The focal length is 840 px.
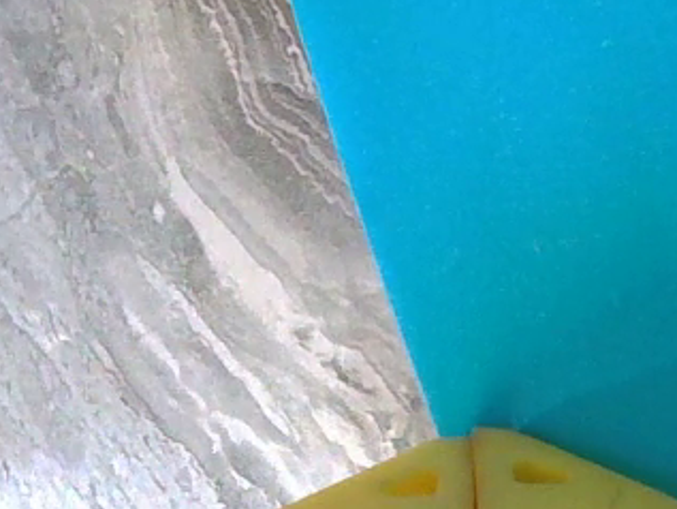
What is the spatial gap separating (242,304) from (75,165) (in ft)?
0.114

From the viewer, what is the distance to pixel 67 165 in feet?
0.421

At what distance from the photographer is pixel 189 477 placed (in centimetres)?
13.3

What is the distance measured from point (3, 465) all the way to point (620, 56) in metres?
0.141

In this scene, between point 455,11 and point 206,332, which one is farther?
point 206,332

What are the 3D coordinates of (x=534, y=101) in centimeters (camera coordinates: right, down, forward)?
(1.9, -1.5, 7.7)

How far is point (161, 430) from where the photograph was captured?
0.134 metres

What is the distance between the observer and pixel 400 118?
0.088 meters

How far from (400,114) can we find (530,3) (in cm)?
2.0

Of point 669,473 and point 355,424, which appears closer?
point 669,473

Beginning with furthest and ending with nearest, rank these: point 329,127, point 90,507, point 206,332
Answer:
1. point 90,507
2. point 206,332
3. point 329,127

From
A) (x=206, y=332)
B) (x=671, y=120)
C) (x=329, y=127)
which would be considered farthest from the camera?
(x=206, y=332)

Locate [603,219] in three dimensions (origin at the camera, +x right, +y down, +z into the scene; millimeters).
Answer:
(25, -3, 77)

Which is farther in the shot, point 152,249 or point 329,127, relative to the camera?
point 152,249

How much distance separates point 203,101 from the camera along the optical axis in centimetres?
10.7

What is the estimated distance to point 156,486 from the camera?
0.456 ft

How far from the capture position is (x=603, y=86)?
72 mm

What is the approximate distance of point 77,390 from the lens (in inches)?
5.70

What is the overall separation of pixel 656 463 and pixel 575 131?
0.110 ft

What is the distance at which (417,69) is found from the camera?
0.085m

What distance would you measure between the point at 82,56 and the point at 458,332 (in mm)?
66

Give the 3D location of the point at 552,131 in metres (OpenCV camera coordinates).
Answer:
(0.020, -0.012, 0.077)

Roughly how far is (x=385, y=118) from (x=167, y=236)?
0.139 ft
